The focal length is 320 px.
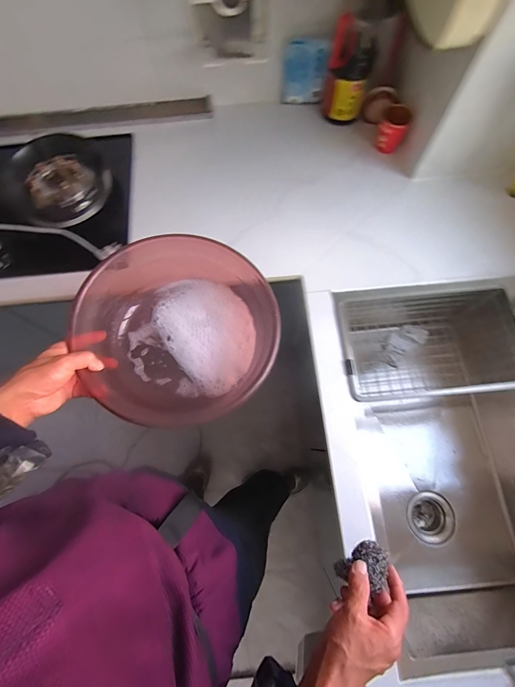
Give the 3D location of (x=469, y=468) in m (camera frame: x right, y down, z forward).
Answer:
(0.739, 0.435, 1.106)

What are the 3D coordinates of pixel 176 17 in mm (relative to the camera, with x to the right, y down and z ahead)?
(-185, -744, 725)

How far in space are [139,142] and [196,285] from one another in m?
0.563

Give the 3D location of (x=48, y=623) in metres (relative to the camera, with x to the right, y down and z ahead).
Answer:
(-0.134, 0.180, 0.204)

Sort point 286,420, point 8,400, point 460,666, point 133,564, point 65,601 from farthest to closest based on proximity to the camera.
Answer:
point 286,420, point 460,666, point 8,400, point 133,564, point 65,601

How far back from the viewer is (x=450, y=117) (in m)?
0.672

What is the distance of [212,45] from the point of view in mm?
780

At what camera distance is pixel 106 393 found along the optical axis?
1.487 ft

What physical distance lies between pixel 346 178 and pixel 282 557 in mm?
1386

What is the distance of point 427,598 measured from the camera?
2.261 feet

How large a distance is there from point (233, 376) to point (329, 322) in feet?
0.815

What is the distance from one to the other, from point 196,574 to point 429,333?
0.716m

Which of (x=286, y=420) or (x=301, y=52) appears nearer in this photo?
(x=301, y=52)

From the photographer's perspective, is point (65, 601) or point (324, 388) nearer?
point (65, 601)

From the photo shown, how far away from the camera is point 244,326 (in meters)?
0.588

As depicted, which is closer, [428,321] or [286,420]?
[428,321]

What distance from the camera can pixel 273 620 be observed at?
3.786 ft

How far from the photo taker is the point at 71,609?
8.69 inches

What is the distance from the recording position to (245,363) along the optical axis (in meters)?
0.576

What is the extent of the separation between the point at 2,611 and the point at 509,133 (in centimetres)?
108.9

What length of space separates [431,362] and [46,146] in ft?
3.616

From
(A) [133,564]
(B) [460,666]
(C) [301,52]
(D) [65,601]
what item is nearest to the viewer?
(D) [65,601]

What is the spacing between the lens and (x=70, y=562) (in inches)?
9.74
